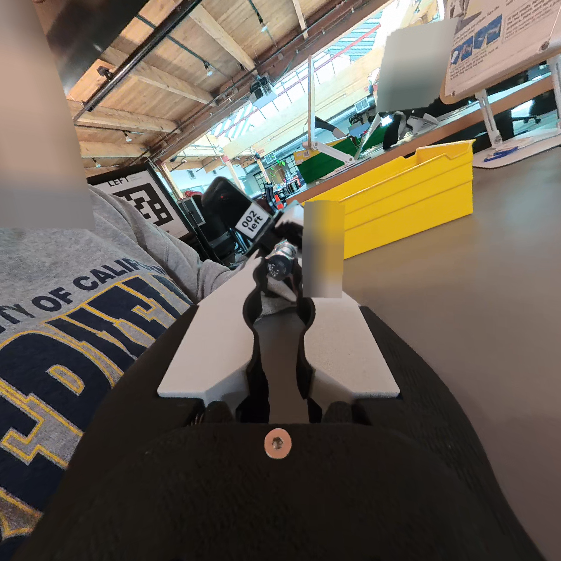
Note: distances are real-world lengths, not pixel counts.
the spot at pixel (321, 40) / the spot at pixel (155, 395) distance - 676.1 cm.
lens-to-spot at pixel (159, 247) distance - 39.2 cm.
the spot at pixel (79, 257) → the spot at pixel (167, 382) length - 26.5 cm.
